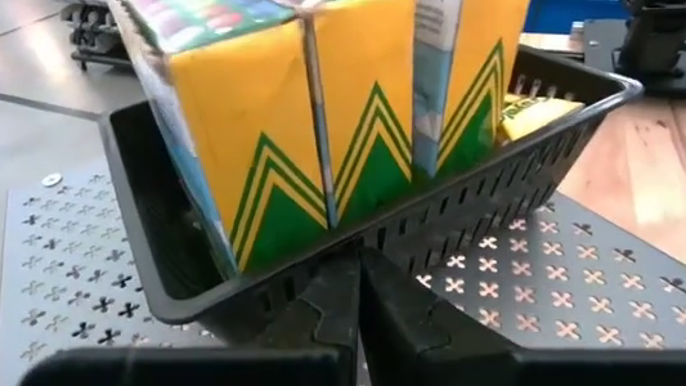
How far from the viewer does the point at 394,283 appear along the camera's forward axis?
0.270 ft

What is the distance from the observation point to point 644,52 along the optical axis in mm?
482

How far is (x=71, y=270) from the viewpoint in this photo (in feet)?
0.560

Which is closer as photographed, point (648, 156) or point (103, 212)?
point (103, 212)

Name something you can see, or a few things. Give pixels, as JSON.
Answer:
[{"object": "mesh tray", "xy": [523, 142]}]

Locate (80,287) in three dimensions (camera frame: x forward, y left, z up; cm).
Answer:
(16.3, 10.7, -3.9)

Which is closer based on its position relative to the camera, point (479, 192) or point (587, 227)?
point (479, 192)

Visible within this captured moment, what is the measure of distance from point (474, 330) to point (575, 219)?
131 millimetres

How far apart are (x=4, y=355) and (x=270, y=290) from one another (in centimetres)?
11.0

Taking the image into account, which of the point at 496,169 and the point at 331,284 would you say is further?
the point at 496,169

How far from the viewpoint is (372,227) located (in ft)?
0.412

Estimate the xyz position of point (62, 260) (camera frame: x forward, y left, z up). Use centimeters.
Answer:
(17.6, 12.4, -3.0)

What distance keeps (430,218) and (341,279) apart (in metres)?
0.065

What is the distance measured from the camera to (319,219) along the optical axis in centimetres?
12.1

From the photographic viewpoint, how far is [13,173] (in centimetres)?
196.8

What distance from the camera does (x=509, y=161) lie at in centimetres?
14.6

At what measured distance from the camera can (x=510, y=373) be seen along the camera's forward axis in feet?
0.121

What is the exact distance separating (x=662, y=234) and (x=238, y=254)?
362mm
